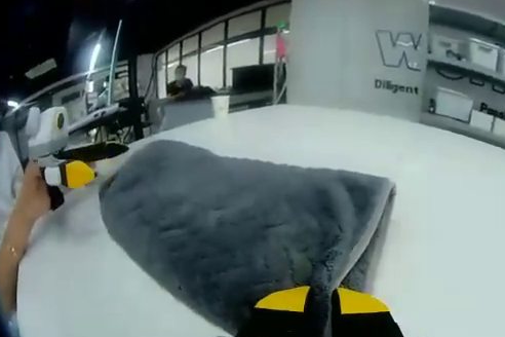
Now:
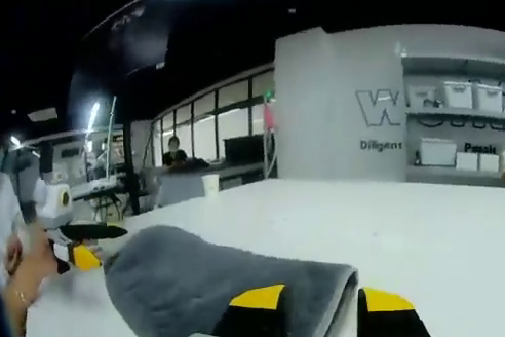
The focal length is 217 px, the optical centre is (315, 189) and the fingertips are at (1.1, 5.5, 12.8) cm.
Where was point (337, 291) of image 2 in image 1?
[378, 205]
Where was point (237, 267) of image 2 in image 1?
[258, 178]
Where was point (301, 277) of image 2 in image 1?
[334, 188]
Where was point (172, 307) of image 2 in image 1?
[186, 225]
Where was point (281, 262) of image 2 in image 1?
[310, 171]
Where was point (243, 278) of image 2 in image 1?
[268, 189]
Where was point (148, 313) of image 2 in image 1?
[156, 236]
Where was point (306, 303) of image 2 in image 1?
[341, 216]
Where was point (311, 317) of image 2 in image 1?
[348, 234]
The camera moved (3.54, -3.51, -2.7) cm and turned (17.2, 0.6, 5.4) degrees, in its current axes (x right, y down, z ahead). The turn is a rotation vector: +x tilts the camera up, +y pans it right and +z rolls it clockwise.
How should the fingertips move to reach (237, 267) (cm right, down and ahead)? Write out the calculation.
Same point in image 1: (258, 178)
Lens distortion: too large to triangulate
Depth by eye ~ 23.7 cm
Right of the camera ~ -9.4 cm
Down from the camera ~ 9.4 cm
Offset = (right, down, depth) - fingertips = (-9.4, 9.4, 23.7) - (1.1, 5.5, 12.8) = (-10.5, 3.9, 10.9) cm
If I closed now, would that point be between the fingertips? no
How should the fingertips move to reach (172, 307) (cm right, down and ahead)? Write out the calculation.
Same point in image 1: (186, 225)
Lens distortion: too large to triangulate
Depth by eye ~ 16.0 cm
Right of the camera ~ -14.4 cm
Down from the camera ~ 12.0 cm
Offset = (right, down, depth) - fingertips = (-14.4, 12.0, 16.0) - (1.1, 5.5, 12.8) = (-15.5, 6.5, 3.2) cm
If I closed now, would that point be between the fingertips? no
